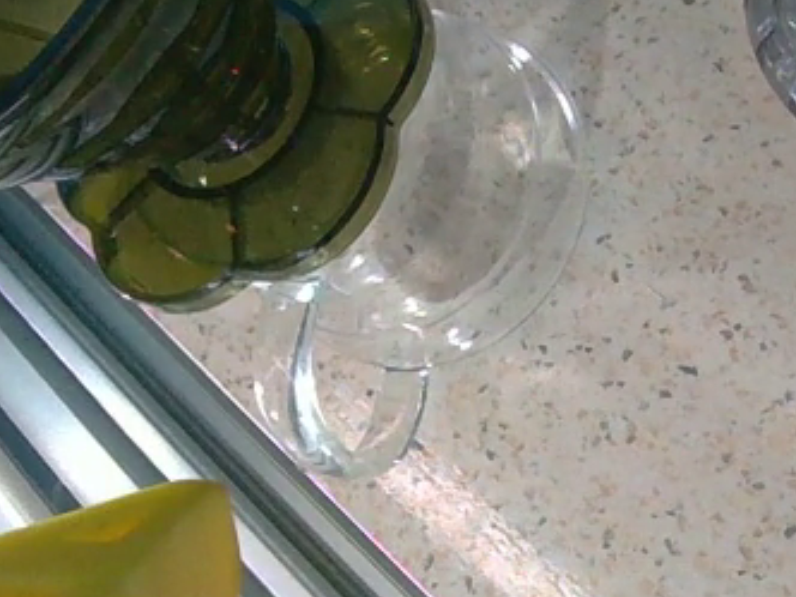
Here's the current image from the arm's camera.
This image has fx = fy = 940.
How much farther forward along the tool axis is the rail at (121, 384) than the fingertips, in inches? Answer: 7.6 in
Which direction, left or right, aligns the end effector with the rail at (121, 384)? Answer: left
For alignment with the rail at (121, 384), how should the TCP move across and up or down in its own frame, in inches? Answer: 5.8 in to the left, 5.5 in down
